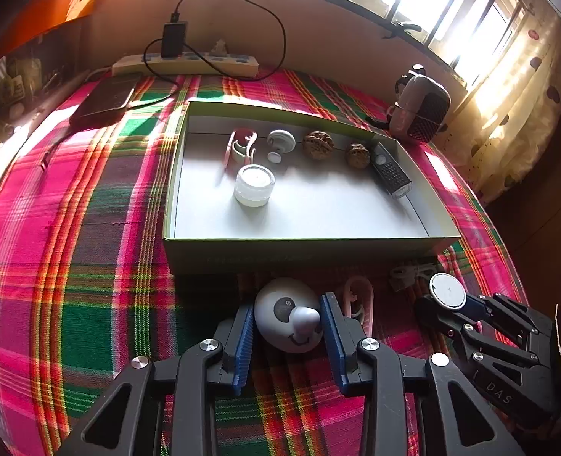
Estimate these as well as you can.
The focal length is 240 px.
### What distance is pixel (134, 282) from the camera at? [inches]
4.5 inches.

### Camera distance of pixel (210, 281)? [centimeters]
12.9 centimeters.

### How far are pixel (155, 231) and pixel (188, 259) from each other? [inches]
1.8 inches.

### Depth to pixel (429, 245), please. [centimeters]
16.9 centimeters.

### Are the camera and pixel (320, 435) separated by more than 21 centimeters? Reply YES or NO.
NO.

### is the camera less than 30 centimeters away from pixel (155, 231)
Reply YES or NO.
YES.

